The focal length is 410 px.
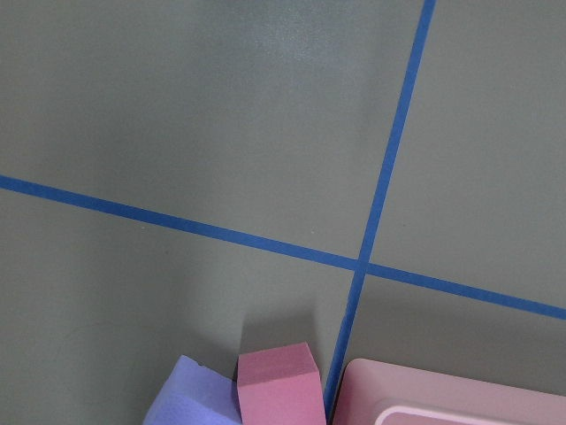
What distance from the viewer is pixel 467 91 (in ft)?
1.16

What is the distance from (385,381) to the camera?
303mm

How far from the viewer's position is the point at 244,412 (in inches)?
11.32

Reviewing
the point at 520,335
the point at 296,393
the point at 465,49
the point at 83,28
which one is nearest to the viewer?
the point at 296,393

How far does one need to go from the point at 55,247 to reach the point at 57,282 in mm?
29

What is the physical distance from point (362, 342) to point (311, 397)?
8.3 centimetres

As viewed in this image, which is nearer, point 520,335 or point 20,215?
point 20,215

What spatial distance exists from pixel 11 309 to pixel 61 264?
5.3 centimetres

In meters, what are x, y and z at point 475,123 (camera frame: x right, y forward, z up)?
(0.167, 0.355, 0.076)

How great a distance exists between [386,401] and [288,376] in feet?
0.23

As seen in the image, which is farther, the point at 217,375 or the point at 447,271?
the point at 447,271

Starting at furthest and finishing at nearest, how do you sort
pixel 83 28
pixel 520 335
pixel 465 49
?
1. pixel 520 335
2. pixel 465 49
3. pixel 83 28

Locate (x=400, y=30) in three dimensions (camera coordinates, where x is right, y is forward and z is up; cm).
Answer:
(9.8, 34.2, 15.1)

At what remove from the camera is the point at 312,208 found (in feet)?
1.13

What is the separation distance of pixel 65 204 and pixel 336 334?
0.25 m

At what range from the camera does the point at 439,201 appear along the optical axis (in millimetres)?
356

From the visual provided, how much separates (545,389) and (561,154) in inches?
8.58

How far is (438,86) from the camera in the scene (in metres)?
0.35

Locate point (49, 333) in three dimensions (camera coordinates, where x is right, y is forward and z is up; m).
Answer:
(-0.188, 0.327, -0.098)

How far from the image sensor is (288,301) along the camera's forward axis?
1.138ft

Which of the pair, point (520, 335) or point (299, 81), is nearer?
point (299, 81)

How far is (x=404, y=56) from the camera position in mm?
344

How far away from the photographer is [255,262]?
1.121 feet
